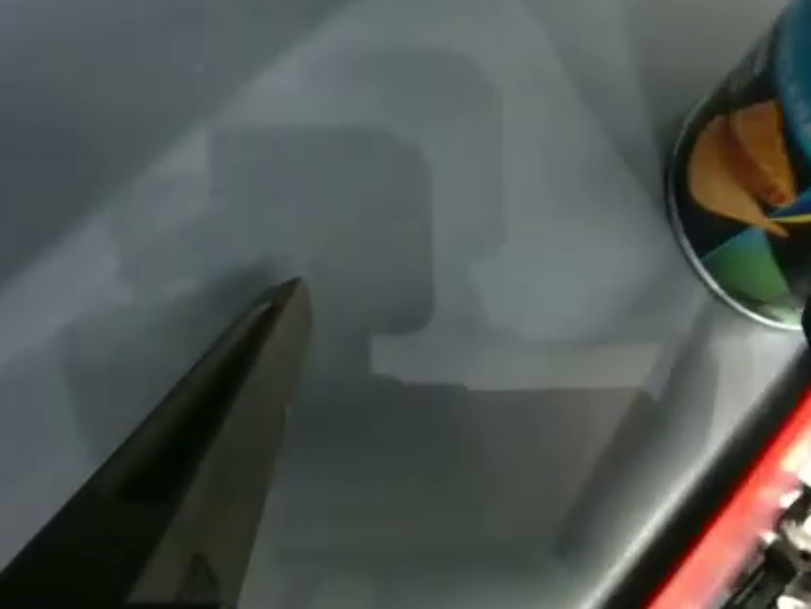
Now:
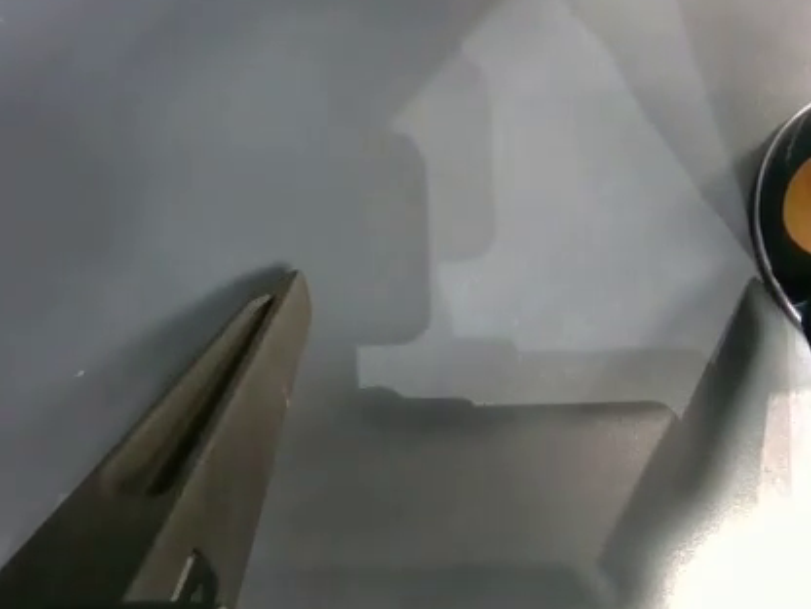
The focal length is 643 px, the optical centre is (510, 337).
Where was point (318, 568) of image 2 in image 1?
[382, 251]
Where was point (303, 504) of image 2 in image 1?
[373, 201]
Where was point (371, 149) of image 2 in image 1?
out of view
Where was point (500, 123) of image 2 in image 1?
out of view
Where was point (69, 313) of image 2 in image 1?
[197, 33]
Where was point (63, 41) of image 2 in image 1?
out of view
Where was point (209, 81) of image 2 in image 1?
out of view
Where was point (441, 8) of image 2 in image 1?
out of view
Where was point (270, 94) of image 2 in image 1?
out of view
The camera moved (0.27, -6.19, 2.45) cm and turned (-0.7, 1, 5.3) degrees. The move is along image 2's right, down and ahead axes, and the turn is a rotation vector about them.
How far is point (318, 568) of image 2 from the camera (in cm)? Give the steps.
In image 1: (382, 251)
Lens distortion: small
With the camera's turn undone = (382, 251) rotated by (0.7, -1, -5.3) degrees = (362, 255)
Parallax in y = 255 - 568 = -313 px
Pixels from centre = 255 - 337 = -82 px
Depth = (focal length · move down - pixels from centre · move ahead) / parallax = (643 · (-6.19) - (-82) · 2.45) / (-313) = (-3980.17 - (-200.9)) / (-313) = -3779.27 / (-313) = 12.1 cm
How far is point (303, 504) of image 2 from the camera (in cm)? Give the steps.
In image 1: (373, 201)
Lens distortion: small
With the camera's turn undone = (373, 201) rotated by (0.7, -1, -5.3) degrees = (348, 206)
Parallax in y = 206 - 504 = -298 px
Pixels from centre = 206 - 337 = -131 px
Depth = (focal length · move down - pixels from centre · move ahead) / parallax = (643 · (-6.19) - (-131) · 2.45) / (-298) = (-3980.17 - (-320.95)) / (-298) = -3659.22 / (-298) = 12.3 cm
